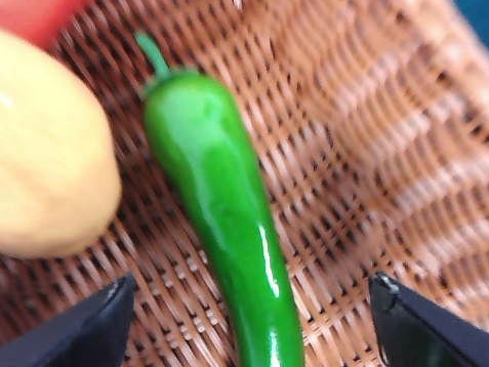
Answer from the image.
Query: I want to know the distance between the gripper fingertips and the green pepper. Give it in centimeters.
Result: 2.1 cm
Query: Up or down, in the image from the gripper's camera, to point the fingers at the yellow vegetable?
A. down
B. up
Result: B
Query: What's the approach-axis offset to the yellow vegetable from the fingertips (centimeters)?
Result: 0.7 cm
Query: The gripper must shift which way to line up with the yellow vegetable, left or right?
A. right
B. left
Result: B
